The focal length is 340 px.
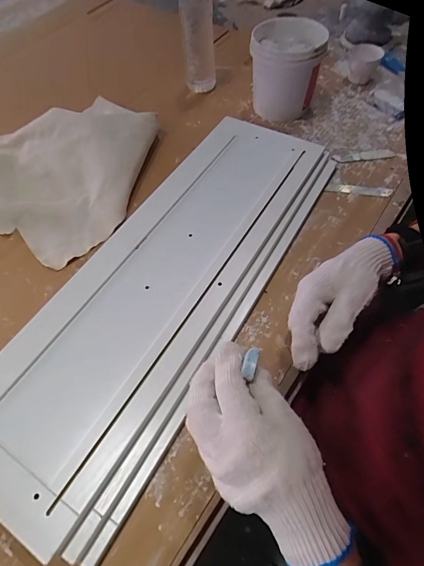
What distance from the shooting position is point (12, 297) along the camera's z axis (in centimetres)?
45.9

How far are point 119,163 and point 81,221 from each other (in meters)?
0.11

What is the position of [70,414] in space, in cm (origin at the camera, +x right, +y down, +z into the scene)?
(-14.0, 13.1, 34.3)

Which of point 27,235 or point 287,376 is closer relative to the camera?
point 287,376

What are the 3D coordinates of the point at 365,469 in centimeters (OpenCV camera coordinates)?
(16.3, 19.8, 36.7)

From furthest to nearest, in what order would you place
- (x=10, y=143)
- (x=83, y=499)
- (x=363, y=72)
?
(x=363, y=72)
(x=10, y=143)
(x=83, y=499)

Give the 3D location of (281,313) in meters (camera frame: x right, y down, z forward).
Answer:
(0.086, 0.037, 0.425)

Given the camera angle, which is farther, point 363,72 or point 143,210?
point 363,72

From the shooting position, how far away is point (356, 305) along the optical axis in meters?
0.33

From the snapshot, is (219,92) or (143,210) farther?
(219,92)

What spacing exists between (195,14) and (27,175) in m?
0.41

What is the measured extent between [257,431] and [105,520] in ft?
0.58

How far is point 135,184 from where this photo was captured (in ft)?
1.80

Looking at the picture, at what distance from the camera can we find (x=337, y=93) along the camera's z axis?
26.59 inches

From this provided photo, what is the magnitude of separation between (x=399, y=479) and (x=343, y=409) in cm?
8.2

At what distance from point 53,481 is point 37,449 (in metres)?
0.03

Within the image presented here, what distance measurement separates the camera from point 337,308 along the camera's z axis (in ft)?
1.09

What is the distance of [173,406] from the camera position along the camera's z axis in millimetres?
353

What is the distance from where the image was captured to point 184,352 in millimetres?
371

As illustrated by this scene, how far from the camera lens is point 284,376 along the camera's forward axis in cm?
38.9

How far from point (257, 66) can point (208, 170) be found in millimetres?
203

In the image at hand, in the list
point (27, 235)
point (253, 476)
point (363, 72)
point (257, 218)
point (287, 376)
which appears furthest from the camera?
point (363, 72)

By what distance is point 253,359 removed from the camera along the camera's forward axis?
269 millimetres
